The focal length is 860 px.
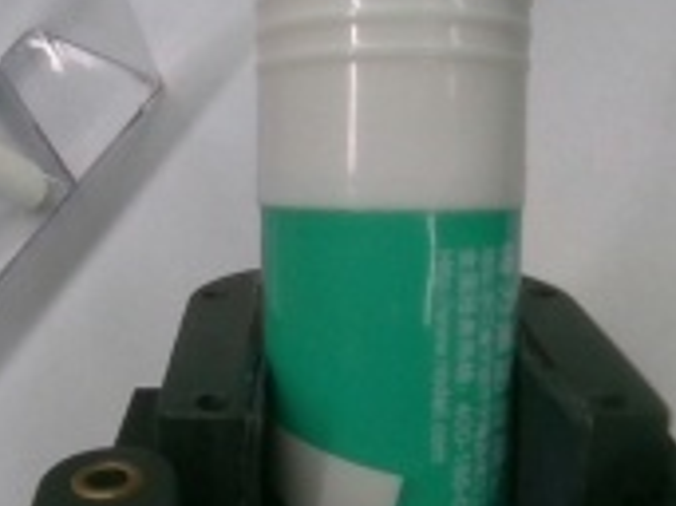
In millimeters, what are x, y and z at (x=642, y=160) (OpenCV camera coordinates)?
(73, -22, 212)

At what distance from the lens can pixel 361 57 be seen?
0.253 ft

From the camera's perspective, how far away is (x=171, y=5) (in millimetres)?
265

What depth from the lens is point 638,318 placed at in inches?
7.52

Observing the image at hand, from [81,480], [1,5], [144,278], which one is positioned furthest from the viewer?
[144,278]

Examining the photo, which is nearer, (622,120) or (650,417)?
(650,417)

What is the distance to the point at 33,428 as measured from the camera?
19.6 centimetres

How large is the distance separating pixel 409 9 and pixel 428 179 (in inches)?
0.59

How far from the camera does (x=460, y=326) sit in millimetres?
80

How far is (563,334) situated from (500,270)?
12 mm

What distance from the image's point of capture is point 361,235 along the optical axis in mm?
78

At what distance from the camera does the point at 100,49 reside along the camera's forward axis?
218 millimetres

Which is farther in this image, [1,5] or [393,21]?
[1,5]

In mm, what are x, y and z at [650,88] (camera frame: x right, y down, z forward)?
(78, -41, 223)

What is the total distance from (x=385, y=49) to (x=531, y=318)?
0.03m

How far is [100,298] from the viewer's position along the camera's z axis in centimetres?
21.3

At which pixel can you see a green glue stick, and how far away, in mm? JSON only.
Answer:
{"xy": [393, 353], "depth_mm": 79}

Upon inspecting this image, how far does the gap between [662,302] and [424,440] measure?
0.13 m
